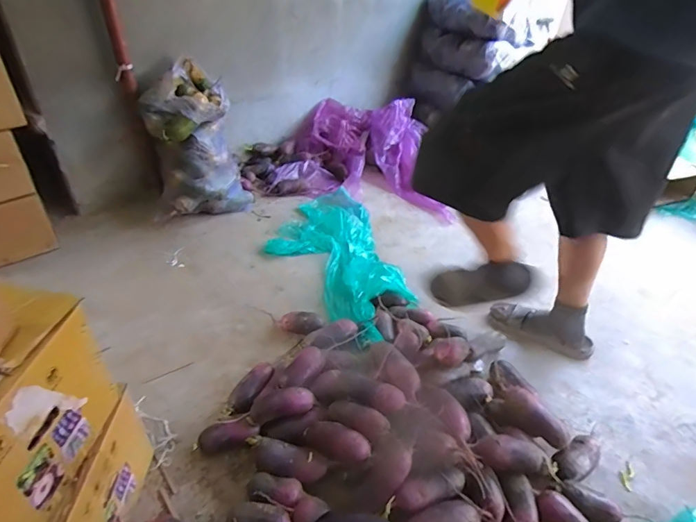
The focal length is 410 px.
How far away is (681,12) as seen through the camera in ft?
1.852

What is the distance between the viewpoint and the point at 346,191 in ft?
5.768

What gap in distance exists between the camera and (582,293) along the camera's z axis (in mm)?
1088

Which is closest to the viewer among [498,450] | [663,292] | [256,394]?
[498,450]

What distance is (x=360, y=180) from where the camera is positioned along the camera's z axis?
180.7 centimetres

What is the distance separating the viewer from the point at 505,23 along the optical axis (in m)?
1.863

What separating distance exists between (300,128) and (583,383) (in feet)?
5.194

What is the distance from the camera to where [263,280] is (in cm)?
131.8

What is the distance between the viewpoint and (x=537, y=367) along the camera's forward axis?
3.674 feet

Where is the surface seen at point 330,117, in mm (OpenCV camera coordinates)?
(-84, -667, 1930)

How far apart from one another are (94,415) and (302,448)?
1.296 feet

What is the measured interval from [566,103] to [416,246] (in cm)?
94.1

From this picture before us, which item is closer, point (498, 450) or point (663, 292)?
point (498, 450)

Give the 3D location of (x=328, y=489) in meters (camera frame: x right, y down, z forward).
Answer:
(-0.040, 0.451, 0.820)

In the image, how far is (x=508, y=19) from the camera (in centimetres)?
192.6

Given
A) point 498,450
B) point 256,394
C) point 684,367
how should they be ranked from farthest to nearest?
point 684,367 > point 256,394 > point 498,450

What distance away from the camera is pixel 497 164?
73.1 centimetres

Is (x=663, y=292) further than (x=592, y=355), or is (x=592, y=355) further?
(x=663, y=292)

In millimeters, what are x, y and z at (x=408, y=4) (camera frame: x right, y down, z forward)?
(293, -1264, 2062)

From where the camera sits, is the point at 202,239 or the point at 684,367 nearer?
the point at 684,367

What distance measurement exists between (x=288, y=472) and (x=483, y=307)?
0.706m

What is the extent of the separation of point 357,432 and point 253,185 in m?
1.243

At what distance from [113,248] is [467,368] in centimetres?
123.0
